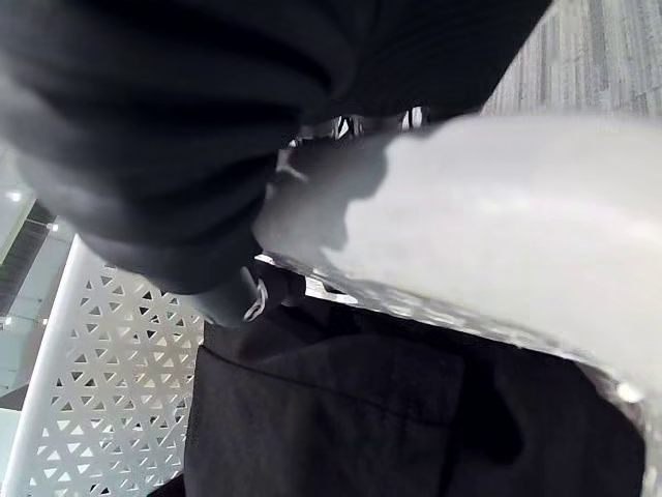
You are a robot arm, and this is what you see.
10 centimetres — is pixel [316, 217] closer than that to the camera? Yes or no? yes
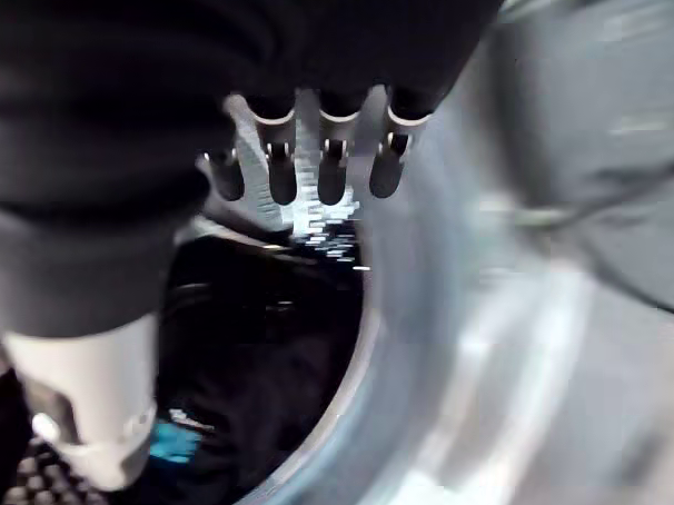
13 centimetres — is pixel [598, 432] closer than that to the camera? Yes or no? no
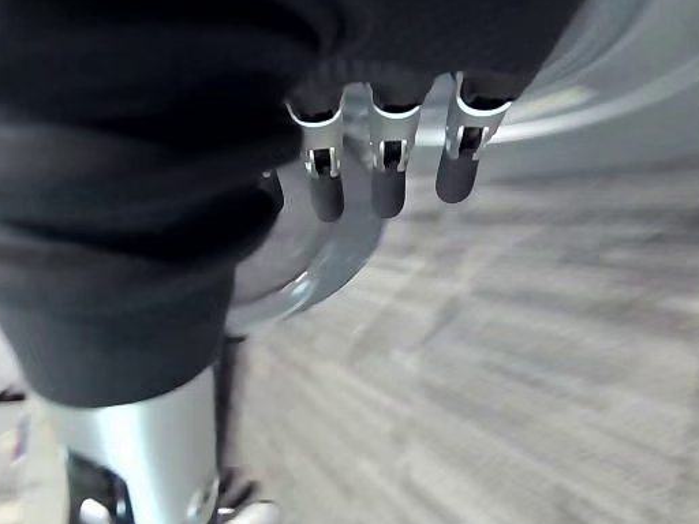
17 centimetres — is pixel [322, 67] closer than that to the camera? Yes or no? yes
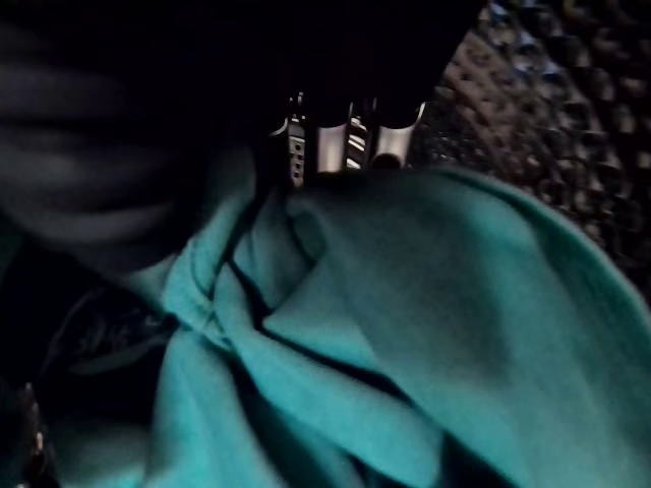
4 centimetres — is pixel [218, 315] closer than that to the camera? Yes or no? no
